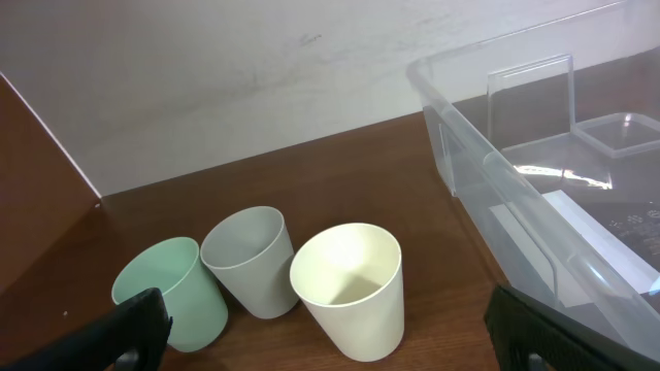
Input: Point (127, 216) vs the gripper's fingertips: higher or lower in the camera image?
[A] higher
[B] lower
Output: A
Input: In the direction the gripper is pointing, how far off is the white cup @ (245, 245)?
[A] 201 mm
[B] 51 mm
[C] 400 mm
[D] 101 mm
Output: A
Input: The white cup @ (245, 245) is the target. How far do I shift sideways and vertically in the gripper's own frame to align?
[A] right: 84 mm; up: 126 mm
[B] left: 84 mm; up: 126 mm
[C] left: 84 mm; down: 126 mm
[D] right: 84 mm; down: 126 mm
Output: C
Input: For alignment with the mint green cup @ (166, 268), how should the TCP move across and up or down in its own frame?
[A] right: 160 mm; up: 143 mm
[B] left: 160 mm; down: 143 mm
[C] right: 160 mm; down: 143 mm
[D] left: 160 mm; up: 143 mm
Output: B
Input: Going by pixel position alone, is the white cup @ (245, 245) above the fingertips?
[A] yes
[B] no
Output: A
